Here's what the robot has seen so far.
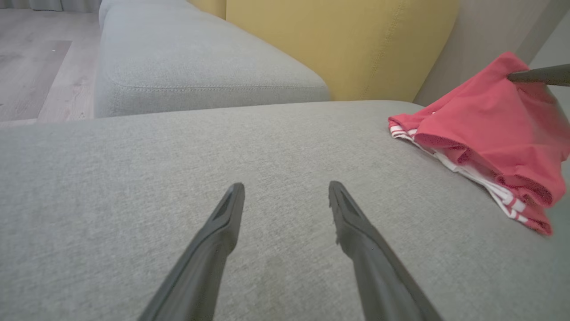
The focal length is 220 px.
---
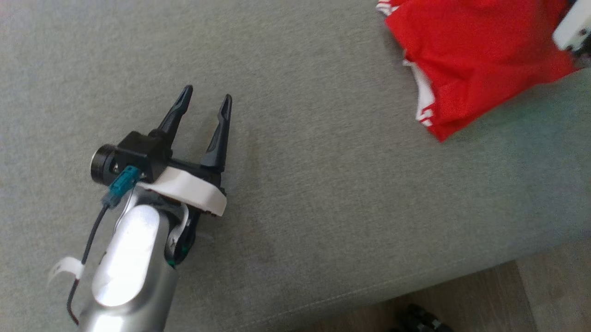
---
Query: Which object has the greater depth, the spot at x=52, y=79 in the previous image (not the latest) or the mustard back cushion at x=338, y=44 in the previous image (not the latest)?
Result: spot at x=52, y=79 in the previous image (not the latest)
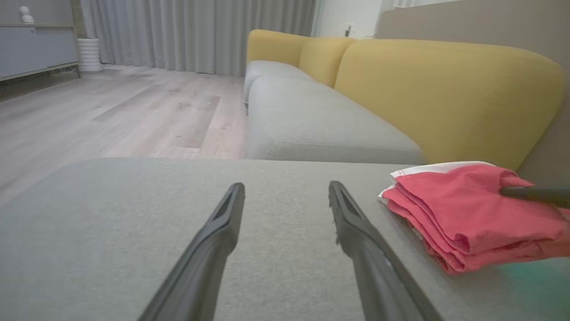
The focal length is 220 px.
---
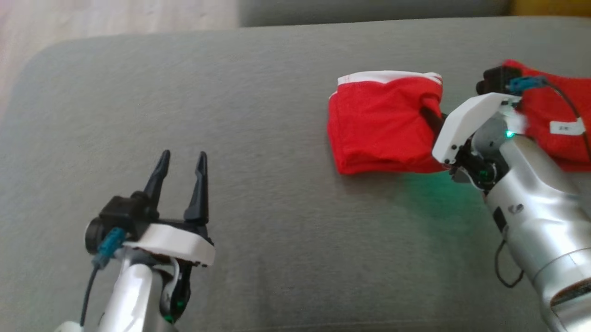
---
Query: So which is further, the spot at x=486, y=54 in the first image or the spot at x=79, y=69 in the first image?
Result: spot at x=79, y=69 in the first image
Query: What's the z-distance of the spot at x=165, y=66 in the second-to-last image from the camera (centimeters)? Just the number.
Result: 330.4
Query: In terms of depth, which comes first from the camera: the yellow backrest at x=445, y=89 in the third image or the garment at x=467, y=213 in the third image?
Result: garment
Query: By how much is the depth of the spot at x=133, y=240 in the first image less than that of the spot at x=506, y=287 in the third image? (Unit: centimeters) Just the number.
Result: 10.8
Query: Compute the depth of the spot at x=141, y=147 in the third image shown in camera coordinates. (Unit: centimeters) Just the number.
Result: 114.2
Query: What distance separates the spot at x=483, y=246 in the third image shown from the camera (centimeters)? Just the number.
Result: 20.6
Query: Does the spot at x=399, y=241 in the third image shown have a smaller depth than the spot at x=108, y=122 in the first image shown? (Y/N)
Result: N
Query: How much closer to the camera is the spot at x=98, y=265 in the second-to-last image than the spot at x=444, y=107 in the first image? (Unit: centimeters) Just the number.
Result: 8.1
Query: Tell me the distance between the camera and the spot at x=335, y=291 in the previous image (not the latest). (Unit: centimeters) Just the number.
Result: 20.1
